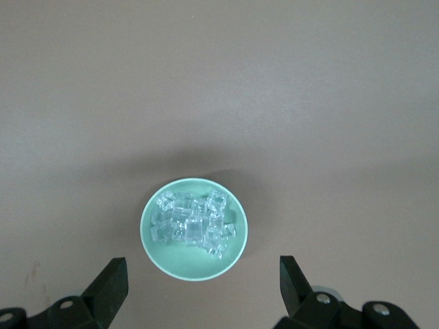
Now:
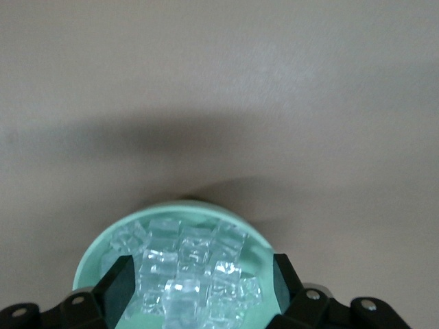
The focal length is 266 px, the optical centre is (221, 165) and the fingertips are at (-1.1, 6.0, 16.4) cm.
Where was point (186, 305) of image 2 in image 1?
[196, 227]
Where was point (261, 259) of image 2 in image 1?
[235, 212]
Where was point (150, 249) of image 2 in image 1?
[176, 206]
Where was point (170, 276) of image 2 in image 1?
[187, 217]
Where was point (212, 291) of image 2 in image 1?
[209, 227]
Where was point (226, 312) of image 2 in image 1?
[218, 242]
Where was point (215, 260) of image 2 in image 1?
[210, 212]
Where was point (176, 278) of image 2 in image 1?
[190, 217]
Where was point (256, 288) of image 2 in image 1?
[233, 229]
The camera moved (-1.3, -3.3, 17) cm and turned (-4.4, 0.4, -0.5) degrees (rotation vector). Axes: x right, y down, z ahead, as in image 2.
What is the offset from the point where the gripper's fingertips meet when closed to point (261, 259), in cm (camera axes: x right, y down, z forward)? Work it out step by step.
Same point in image 1: (235, 212)
Lens distortion: small
Corrected for the turn = (235, 212) rotated by (4.4, -0.4, 0.5) degrees = (233, 191)
Shift in y = 191 − 259 = -68 px
Pixels from centre = 191 − 165 = 26 px
Depth = (focal length × move down − pixels from centre × move ahead) / shift = (266 × (-3.3) − 26 × 17) / (-68) = (-877.8 − 442) / (-68) = -1319.8 / (-68) = 19.4 cm
Right of the camera = (x − centre x) × depth / focal length = (261 − 221) × 19.4 / 266 = 2.9 cm
Down from the camera = (y − centre y) × depth / focal length = (259 − 165) × 19.4 / 266 = 6.9 cm
Offset = (right, down, depth) − fingertips = (2.9, 6.9, 19.4) − (-1.1, 6.0, 16.4) = (4.0, 0.9, 3.0) cm
If I closed now, would that point be between the fingertips? no
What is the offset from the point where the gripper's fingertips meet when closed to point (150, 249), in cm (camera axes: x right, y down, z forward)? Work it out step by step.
Same point in image 1: (176, 206)
Lens distortion: small
Corrected for the turn = (176, 206) rotated by (4.4, -0.4, 0.5) degrees = (174, 185)
Shift in y = 185 − 249 = -64 px
Pixels from centre = 185 − 165 = 20 px
Depth = (focal length × move down − pixels from centre × move ahead) / shift = (266 × (-3.3) − 20 × 17) / (-64) = (-877.8 − 340) / (-64) = -1217.8 / (-64) = 19.0 cm
Right of the camera = (x − centre x) × depth / focal length = (150 − 221) × 19.0 / 266 = -5.1 cm
Down from the camera = (y − centre y) × depth / focal length = (249 − 165) × 19.0 / 266 = 6.0 cm
Offset = (right, down, depth) − fingertips = (-5.1, 6.0, 19.0) − (-1.1, 6.0, 16.4) = (-4.0, 0.0, 2.6) cm
If I closed now, would that point be between the fingertips? no
